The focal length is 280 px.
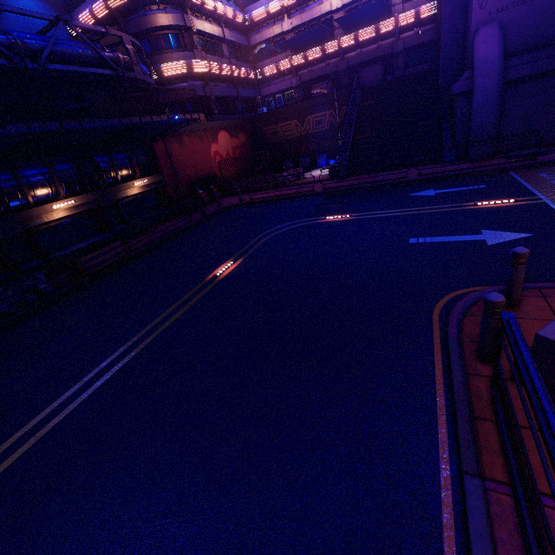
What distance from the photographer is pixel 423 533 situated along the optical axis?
2697 millimetres

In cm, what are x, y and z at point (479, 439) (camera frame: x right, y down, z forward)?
(228, 183, 314)

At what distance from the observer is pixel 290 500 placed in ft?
10.5

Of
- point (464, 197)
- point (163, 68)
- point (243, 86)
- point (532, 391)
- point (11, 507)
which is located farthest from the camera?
point (243, 86)

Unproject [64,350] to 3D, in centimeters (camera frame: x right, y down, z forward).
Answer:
(-561, 193, 731)

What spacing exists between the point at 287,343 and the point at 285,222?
888 centimetres

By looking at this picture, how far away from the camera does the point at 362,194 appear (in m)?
15.0

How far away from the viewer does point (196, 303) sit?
317 inches

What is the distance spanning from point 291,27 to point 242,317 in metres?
33.2

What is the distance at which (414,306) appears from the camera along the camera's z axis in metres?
5.76

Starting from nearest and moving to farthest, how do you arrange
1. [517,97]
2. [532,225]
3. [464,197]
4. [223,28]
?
[532,225] < [464,197] < [517,97] < [223,28]

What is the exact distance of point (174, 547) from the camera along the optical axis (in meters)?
3.04

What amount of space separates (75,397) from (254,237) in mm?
8663

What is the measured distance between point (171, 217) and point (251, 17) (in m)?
23.5

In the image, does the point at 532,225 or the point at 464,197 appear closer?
the point at 532,225

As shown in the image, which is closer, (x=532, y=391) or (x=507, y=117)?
(x=532, y=391)

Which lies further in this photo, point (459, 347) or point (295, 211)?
point (295, 211)

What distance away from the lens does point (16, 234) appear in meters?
12.7

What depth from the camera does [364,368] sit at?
4.63m

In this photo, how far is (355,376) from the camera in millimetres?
4520

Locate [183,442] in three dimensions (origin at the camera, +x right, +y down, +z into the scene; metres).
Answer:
(-1.41, 2.47, 4.15)

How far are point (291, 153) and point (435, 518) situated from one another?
3063 centimetres

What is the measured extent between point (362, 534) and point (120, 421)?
4.09 m
